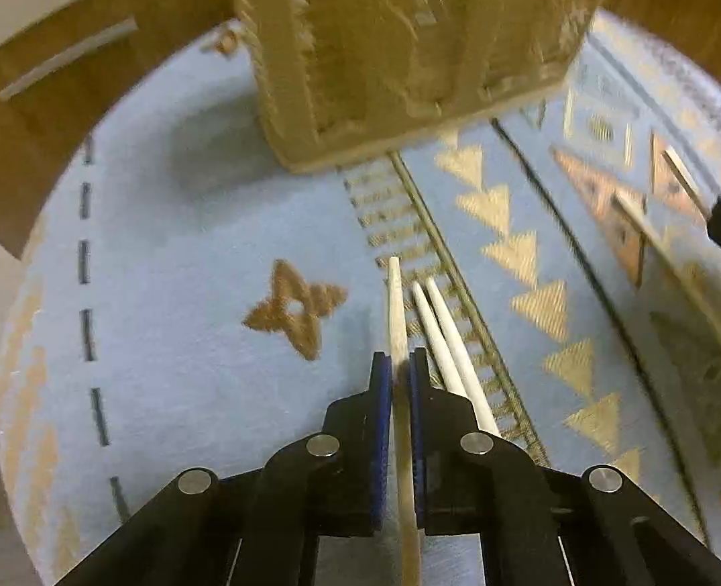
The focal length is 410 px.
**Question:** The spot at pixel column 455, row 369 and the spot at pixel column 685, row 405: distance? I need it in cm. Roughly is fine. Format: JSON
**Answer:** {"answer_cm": 12}

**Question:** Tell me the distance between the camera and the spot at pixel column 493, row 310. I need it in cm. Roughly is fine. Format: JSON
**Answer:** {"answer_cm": 17}

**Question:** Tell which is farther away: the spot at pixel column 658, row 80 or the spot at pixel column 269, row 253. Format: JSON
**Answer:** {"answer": "spot at pixel column 658, row 80"}

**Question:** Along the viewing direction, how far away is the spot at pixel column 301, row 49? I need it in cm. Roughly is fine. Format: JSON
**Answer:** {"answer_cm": 13}

